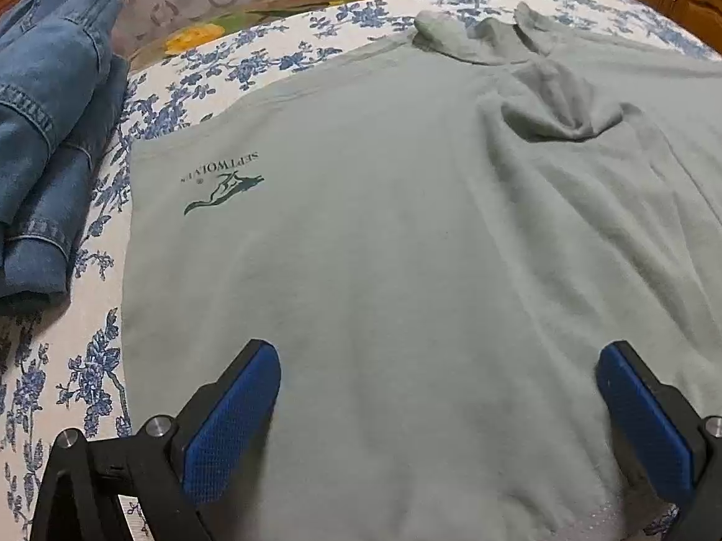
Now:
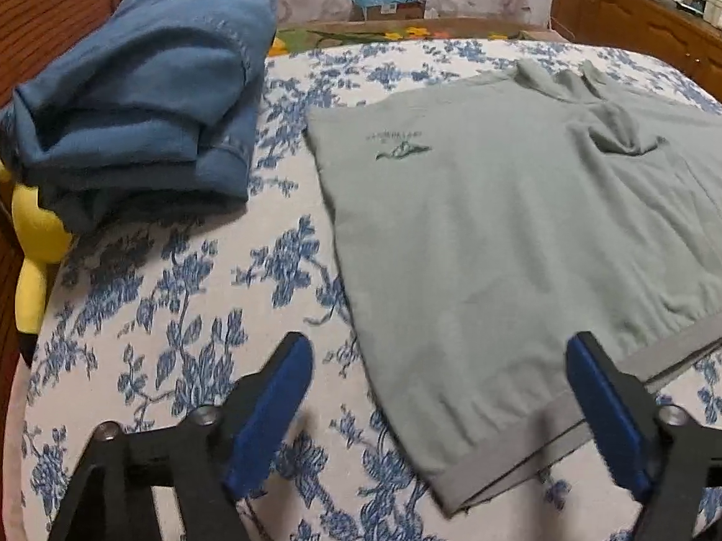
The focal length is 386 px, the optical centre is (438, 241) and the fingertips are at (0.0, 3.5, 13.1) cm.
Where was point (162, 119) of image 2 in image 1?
out of view
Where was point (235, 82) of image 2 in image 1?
[28, 154]
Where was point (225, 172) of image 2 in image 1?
[34, 266]
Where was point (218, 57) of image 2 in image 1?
[2, 134]
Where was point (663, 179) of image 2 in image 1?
[630, 177]
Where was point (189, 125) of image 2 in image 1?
out of view
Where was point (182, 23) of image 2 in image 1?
out of view
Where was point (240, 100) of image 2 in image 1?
[51, 166]
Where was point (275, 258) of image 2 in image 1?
[86, 371]
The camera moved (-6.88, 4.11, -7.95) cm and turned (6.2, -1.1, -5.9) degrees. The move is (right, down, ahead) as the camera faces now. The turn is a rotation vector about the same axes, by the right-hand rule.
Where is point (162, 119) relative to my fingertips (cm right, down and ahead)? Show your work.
Same point in image 1: out of view, so can't triangulate
Estimated depth ≈ 14.7 cm
Right of the camera ≈ -13.6 cm
Down from the camera ≈ -6.0 cm
From the fingertips = (right, down, depth) - fingertips = (-13.6, -6.0, 14.7) - (0.0, 3.5, 13.1) = (-13.6, -9.5, 1.6) cm
If I closed now, would that point be between the fingertips? no
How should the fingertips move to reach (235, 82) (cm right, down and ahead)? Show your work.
Same point in image 1: (28, 154)
Lens distortion: too large to triangulate
Estimated depth ≈ 18.4 cm
Right of the camera ≈ -11.5 cm
Down from the camera ≈ -9.1 cm
From the fingertips = (right, down, depth) - fingertips = (-11.5, -9.1, 18.4) - (0.0, 3.5, 13.1) = (-11.5, -12.6, 5.3) cm
If I closed now, would that point be between the fingertips? no
